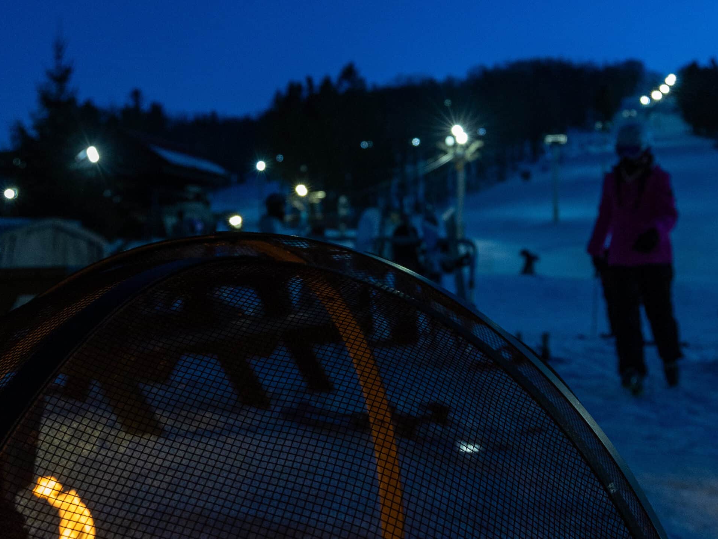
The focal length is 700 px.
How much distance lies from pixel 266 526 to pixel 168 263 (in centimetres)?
62

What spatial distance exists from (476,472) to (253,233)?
30.2 inches

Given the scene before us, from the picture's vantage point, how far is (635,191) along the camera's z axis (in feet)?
16.6

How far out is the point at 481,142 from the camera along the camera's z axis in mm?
25581

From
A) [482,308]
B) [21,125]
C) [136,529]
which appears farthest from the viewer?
[21,125]

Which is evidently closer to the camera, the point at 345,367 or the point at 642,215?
the point at 345,367

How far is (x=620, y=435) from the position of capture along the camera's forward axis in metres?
4.09

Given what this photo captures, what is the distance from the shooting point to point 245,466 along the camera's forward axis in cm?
151

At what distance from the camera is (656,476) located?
3354 millimetres

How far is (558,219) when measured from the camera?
3803cm

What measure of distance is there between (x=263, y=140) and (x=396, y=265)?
260 feet

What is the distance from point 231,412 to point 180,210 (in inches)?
840

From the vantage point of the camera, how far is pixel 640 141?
5.05 metres

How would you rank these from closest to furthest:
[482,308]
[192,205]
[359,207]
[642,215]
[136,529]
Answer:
1. [136,529]
2. [642,215]
3. [482,308]
4. [192,205]
5. [359,207]

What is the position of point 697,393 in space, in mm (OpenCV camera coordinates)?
(2616, 959, 5266)

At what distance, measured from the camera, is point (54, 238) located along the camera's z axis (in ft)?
37.9

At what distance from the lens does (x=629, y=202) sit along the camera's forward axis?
508 centimetres

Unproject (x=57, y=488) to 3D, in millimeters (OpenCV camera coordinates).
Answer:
(-595, 433, 1420)

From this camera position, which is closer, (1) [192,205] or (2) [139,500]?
(2) [139,500]

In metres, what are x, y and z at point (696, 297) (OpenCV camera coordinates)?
(6.81, 0.57, 13.75)

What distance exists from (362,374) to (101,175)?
2958 cm

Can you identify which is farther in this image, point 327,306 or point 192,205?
point 192,205

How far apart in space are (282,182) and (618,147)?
6415 centimetres
